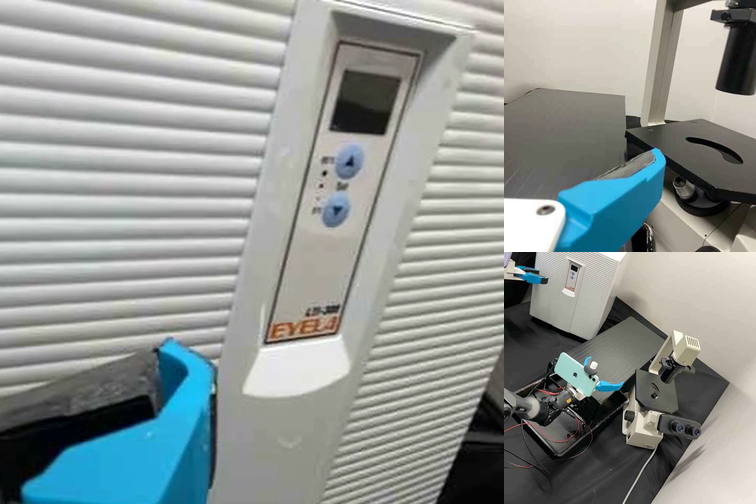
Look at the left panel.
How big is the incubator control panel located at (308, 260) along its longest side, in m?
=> 0.113 m
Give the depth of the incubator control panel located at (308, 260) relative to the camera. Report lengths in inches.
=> 9.9 in
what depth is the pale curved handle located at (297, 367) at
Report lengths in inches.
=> 10.9 in
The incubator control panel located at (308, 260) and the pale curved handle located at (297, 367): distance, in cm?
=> 4.9 cm
